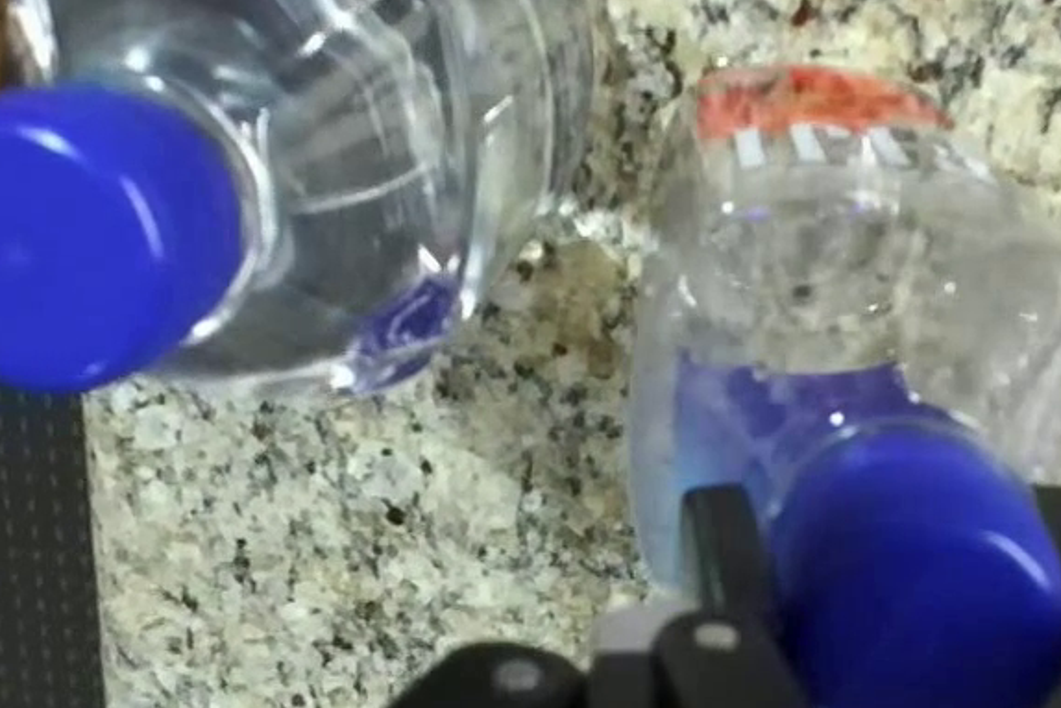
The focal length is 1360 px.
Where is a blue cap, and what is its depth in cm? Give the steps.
Location: (67, 206)
Edge pixels: (58, 87), (75, 390)
Size in the image = √((75 - 58)² + (390 - 87)²) = 303 px
Actual size ≈ 3.0 cm
Distance = focal length · actual size / size in the image = 1360 · 3.0 / 303 = 13.5 cm
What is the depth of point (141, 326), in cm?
13.6
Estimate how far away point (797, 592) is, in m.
0.139
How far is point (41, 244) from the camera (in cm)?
13.1
